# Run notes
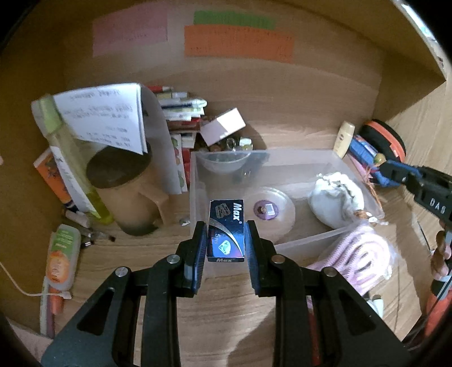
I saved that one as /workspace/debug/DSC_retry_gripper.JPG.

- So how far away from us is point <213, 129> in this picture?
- 10.5 inches
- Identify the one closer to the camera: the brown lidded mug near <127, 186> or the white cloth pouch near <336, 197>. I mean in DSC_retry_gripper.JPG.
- The brown lidded mug
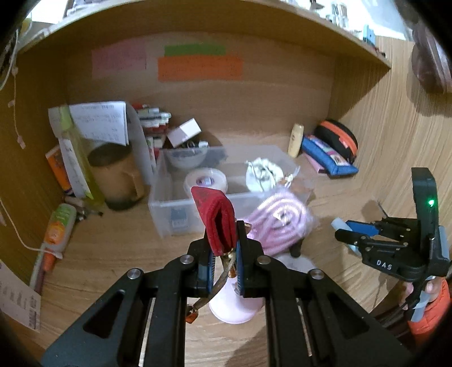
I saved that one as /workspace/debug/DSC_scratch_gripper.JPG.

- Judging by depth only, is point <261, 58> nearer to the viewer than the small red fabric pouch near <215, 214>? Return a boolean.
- False
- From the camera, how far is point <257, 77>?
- 15.3 inches
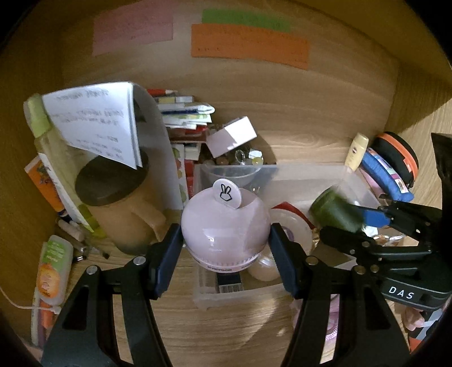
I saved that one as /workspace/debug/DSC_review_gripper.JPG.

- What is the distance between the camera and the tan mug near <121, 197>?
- 5.2 inches
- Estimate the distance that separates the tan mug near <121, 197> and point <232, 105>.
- 9.2 inches
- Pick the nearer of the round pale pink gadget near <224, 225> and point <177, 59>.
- The round pale pink gadget near <224, 225>
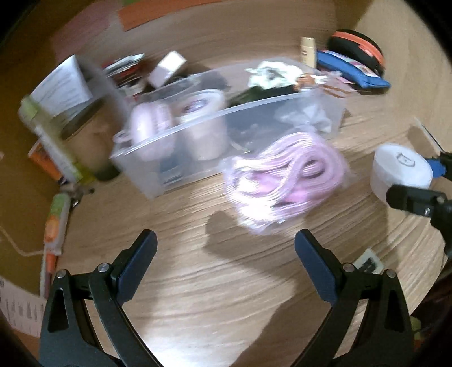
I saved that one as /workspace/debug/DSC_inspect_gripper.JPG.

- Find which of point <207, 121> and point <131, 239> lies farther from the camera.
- Point <131, 239>
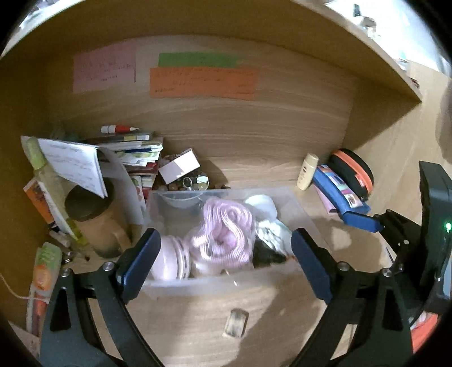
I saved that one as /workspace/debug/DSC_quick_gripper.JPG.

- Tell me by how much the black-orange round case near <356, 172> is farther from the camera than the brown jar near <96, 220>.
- 6.3 inches
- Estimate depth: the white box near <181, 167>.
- 11.9 inches
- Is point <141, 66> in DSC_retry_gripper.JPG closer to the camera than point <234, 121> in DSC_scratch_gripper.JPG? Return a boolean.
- True
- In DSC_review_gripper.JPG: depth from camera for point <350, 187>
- 9.3 inches
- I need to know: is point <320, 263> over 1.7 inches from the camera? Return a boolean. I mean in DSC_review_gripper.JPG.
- True
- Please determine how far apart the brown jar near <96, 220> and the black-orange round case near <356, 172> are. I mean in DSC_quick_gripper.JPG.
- 20.4 inches
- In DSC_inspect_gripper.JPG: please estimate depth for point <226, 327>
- 3.8 inches
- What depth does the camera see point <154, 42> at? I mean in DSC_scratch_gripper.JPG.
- 10.9 inches
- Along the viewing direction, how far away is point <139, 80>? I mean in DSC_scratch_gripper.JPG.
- 12.7 inches
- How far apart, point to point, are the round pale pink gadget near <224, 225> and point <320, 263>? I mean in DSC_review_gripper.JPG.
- 2.2 inches
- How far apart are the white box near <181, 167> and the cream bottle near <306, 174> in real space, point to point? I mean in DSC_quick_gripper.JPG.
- 12.3 inches
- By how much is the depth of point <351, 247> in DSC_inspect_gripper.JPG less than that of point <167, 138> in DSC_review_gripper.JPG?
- 2.4 inches
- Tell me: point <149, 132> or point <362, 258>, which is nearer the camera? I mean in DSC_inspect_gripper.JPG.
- Point <362, 258>
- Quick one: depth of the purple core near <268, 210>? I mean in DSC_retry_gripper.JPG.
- 7.2 inches
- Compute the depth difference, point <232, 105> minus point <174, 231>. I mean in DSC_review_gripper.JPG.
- 7.1 inches
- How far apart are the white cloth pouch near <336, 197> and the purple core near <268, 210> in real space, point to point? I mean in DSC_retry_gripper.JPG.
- 4.0 inches
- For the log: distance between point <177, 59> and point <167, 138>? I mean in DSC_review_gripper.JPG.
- 6.1 inches
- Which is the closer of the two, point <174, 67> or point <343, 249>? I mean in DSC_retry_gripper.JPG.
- Point <343, 249>
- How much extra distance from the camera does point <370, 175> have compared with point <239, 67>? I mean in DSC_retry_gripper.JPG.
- 1.6 inches
